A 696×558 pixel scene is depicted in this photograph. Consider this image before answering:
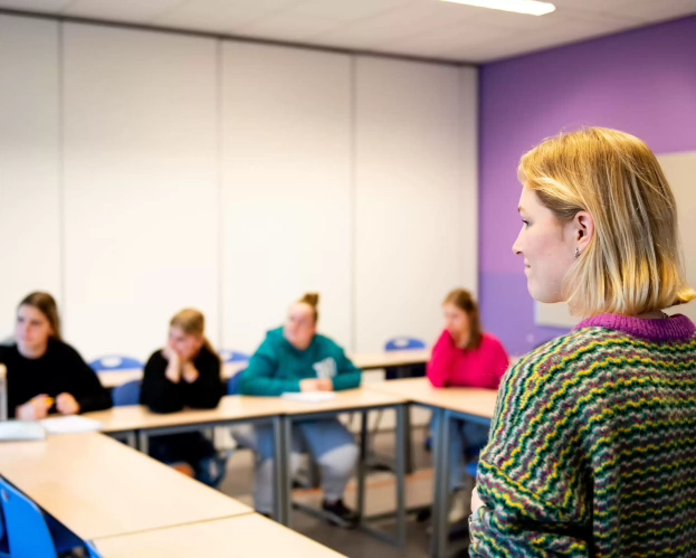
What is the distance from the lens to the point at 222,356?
18.7 feet

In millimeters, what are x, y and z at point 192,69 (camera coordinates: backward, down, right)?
(-6246, -1484, -1103)

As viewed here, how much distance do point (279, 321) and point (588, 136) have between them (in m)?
5.70

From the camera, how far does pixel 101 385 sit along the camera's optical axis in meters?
4.26

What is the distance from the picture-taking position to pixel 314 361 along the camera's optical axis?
489 cm

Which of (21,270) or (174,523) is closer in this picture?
(174,523)

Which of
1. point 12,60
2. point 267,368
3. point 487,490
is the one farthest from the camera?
point 12,60

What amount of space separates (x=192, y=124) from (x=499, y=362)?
2.88 m

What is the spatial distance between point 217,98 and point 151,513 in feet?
14.2

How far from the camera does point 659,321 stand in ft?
3.31

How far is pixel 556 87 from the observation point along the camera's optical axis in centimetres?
684

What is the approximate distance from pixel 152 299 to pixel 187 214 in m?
0.65

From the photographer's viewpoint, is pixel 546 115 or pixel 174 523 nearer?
pixel 174 523

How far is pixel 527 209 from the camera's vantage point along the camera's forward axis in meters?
1.05

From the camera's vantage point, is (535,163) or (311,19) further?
(311,19)

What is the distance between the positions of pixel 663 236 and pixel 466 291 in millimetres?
3935

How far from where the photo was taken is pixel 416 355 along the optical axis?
604 centimetres

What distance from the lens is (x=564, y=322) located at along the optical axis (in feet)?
21.9

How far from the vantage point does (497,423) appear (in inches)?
38.3

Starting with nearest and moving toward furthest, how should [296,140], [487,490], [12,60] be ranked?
[487,490] < [12,60] < [296,140]

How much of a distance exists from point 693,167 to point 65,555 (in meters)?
4.41

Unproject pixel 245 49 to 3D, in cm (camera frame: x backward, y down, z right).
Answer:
(-645, -168, -75)

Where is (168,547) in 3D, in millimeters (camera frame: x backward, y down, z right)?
(-2242, 684, -459)
